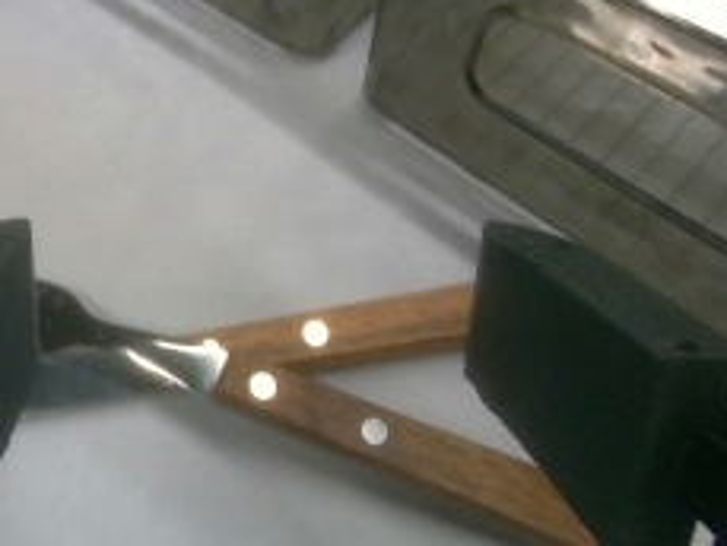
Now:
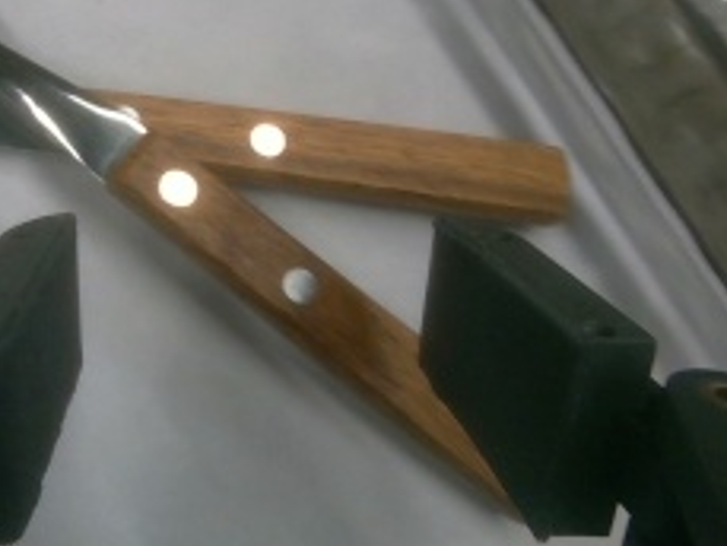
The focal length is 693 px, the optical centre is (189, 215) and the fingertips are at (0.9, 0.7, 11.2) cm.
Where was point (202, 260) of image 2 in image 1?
[296, 433]
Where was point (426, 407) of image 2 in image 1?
[508, 499]
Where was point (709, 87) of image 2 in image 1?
[618, 199]
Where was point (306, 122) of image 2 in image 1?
[338, 311]
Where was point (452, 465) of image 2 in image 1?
[540, 540]
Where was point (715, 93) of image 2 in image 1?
[625, 203]
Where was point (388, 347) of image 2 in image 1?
[460, 460]
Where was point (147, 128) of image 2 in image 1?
[227, 350]
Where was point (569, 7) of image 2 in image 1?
[498, 171]
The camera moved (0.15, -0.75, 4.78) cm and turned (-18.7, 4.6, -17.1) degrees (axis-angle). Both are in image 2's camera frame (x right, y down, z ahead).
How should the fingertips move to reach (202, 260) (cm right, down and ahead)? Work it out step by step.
Same point in image 1: (296, 433)
Lens distortion: small
Without the rotation = (296, 433) rotated by (18.7, -4.6, 17.1) degrees = (204, 215)
Shift in y = 215 - 260 = -45 px
Pixels from centre = 215 - 215 = 0 px
Depth = (focal length · move down - pixels from centre · move ahead) / shift = (693 · (-0.75) - 0 · 4.78) / (-45) = (-519.75 - 0) / (-45) = -519.75 / (-45) = 11.6 cm
Right of the camera = (x - centre x) · depth / focal length = (202 - 189) · 11.6 / 693 = 0.2 cm
Down from the camera = (y - centre y) · depth / focal length = (260 - 215) · 11.6 / 693 = 0.8 cm
Offset = (right, down, depth) - fingertips = (0.2, 0.8, 11.6) - (0.9, 0.7, 11.2) = (-0.7, 0.1, 0.4) cm
Would the fingertips close on that exact spot? yes
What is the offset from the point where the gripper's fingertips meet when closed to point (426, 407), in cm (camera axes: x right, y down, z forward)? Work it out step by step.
Same point in image 1: (508, 499)
Lens distortion: small
Without the rotation = (508, 499) rotated by (18.7, -4.6, 17.1) degrees = (365, 320)
Shift in y = 320 - 407 = -87 px
Pixels from centre = 320 - 215 = 105 px
Depth = (focal length · move down - pixels from centre · move ahead) / shift = (693 · (-0.75) - 105 · 4.78) / (-87) = (-519.75 - 501.9) / (-87) = -1021.65 / (-87) = 11.7 cm
Right of the camera = (x - centre x) · depth / focal length = (426 - 189) · 11.7 / 693 = 4.0 cm
Down from the camera = (y - centre y) · depth / focal length = (407 - 215) · 11.7 / 693 = 3.2 cm
Offset = (right, down, depth) - fingertips = (4.0, 3.2, 11.7) - (0.9, 0.7, 11.2) = (3.1, 2.5, 0.5) cm
Would the fingertips close on that exact spot? no
